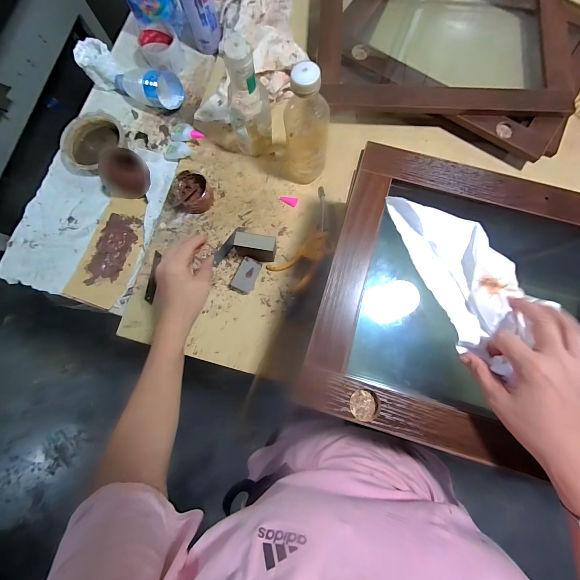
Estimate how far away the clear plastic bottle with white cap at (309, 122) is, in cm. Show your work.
Edge pixels: (306, 60), (306, 184)
Physical span ≈ 20.4 cm
Span in pixels = 184 − 60 = 124 px
Focal length ≈ 280 px
Distance = focal length × physical span ÷ span in pixels = 280 × 20.4 ÷ 124 = 46.1 cm
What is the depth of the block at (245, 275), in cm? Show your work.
Edge pixels: (255, 260), (238, 292)
Physical span ≈ 6.7 cm
Span in pixels = √((255 − 238)² + (292 − 260)²) = 36 px
Distance = focal length × physical span ÷ span in pixels = 280 × 6.7 ÷ 36 = 52.1 cm
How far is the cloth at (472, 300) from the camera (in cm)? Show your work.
Edge pixels: (387, 197), (532, 345)
Physical span ≈ 24.5 cm
Span in pixels = √((532 − 387)² + (345 − 197)²) = 207 px
Distance = focal length × physical span ÷ span in pixels = 280 × 24.5 ÷ 207 = 33.1 cm
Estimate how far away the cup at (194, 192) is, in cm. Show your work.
Edge pixels: (170, 195), (214, 195)
Physical span ≈ 8.4 cm
Span in pixels = 214 − 170 = 44 px
Distance = focal length × physical span ÷ span in pixels = 280 × 8.4 ÷ 44 = 53.5 cm
